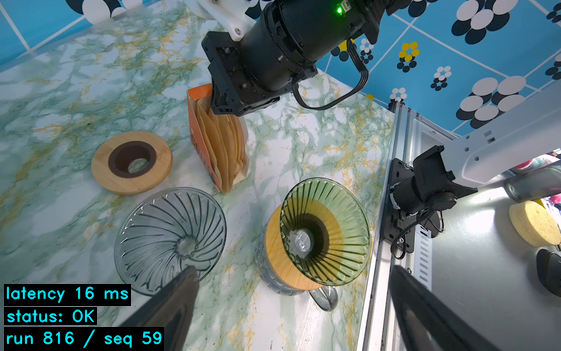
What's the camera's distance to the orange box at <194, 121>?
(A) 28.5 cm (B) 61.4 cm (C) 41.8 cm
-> (A) 28.5 cm
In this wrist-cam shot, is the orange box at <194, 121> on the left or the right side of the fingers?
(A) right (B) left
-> (B) left
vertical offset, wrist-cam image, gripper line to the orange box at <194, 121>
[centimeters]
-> up by 1.0 cm
